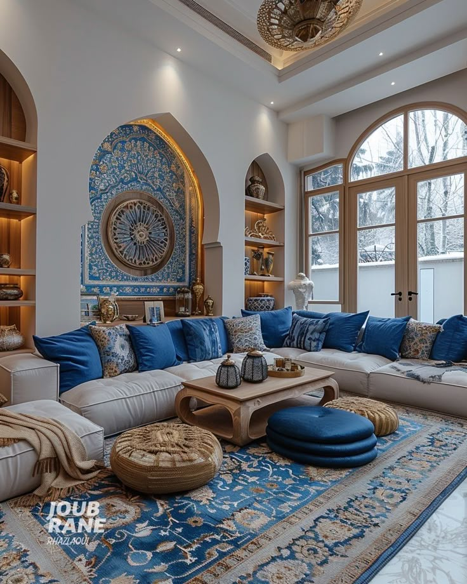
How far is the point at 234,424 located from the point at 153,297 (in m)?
2.37

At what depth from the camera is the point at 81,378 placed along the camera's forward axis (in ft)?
9.93

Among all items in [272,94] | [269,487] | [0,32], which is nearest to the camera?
[269,487]

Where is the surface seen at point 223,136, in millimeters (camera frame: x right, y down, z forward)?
(-120, -1907, 4984)

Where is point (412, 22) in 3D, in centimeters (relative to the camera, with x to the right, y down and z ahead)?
(167, -251, 379)

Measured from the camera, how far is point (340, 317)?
4699mm

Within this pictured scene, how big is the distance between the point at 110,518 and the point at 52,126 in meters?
3.08

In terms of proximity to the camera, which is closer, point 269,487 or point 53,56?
point 269,487

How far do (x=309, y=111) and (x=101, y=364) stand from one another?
428cm

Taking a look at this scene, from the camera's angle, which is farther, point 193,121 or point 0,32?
point 193,121

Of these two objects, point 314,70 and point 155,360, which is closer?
point 155,360

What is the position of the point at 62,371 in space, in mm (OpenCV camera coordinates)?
(-1248, 581, 2971)

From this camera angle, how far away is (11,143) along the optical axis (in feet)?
10.5

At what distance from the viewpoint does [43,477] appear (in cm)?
206

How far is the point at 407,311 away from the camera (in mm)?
5016

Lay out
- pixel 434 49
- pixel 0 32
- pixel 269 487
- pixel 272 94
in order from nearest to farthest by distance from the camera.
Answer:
pixel 269 487 → pixel 0 32 → pixel 434 49 → pixel 272 94

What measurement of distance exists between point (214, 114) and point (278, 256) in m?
2.11

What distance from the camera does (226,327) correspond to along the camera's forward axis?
14.7 ft

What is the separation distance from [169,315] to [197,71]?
2827mm

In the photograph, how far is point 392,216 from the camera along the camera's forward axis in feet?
17.0

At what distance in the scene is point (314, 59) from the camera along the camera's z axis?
4531 mm

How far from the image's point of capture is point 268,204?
565 cm

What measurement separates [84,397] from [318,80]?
4390mm
